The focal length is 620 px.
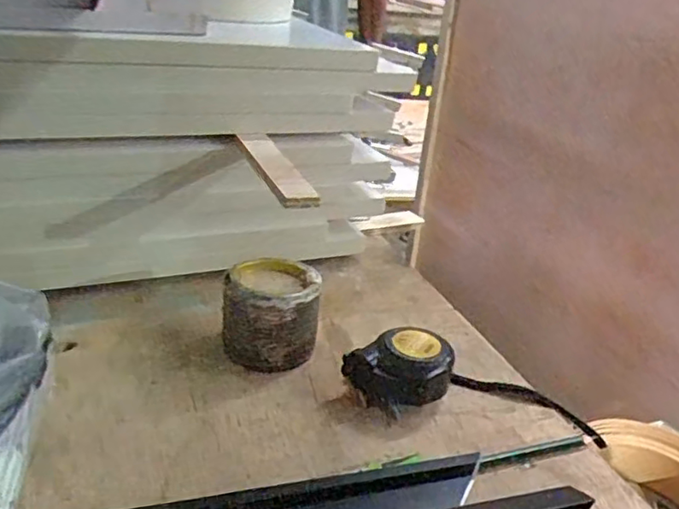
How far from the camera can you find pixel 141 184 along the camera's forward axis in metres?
0.501

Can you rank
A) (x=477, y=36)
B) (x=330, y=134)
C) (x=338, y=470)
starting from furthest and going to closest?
(x=477, y=36) → (x=330, y=134) → (x=338, y=470)

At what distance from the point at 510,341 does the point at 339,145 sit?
838mm

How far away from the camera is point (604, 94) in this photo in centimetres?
113.5

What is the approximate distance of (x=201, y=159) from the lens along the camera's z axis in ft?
1.685

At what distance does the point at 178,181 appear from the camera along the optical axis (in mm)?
513

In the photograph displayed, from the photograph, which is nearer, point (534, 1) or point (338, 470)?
point (338, 470)

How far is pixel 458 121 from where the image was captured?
141.5 centimetres

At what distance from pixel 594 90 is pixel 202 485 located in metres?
1.063

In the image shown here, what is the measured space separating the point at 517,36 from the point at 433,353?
3.302 feet

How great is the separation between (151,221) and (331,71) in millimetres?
206

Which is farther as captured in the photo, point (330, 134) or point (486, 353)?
point (330, 134)

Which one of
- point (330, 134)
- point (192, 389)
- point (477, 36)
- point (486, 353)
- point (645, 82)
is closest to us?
point (192, 389)

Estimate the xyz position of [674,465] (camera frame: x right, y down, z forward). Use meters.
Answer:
(0.310, 0.196, 0.571)

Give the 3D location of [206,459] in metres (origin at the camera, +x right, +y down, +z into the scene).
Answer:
(-0.081, 0.124, 0.375)

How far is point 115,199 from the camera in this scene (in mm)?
497

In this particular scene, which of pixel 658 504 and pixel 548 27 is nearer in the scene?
pixel 658 504

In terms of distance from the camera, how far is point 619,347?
1071 mm

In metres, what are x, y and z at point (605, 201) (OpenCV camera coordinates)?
(0.498, -0.100, 1.152)

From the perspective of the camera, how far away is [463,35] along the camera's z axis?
135.7 centimetres

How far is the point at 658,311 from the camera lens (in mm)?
1018

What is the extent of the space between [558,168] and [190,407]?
102.4cm

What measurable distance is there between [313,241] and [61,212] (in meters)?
0.228
